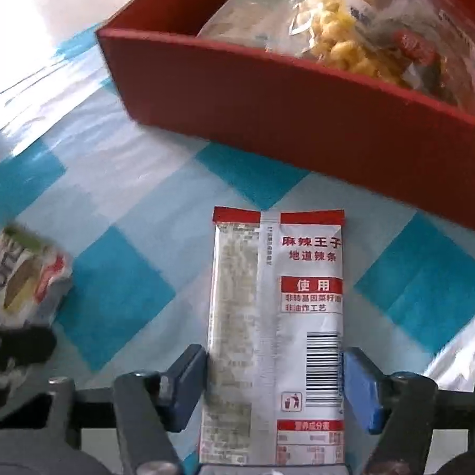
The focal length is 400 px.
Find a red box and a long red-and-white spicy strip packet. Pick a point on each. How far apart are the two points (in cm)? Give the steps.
Red box: at (322, 118), depth ≈ 16.4 cm
Long red-and-white spicy strip packet: at (275, 319), depth ≈ 14.6 cm
Difference across the image ≈ 8.7 cm
Depth difference = 16.4 - 14.6 = 1.8 cm
Straight-line distance = sqrt(difference across the image^2 + depth difference^2) = sqrt(8.7^2 + 1.8^2) = 8.9 cm
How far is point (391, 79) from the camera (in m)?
0.178
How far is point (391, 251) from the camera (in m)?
0.184
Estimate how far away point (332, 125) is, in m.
0.165
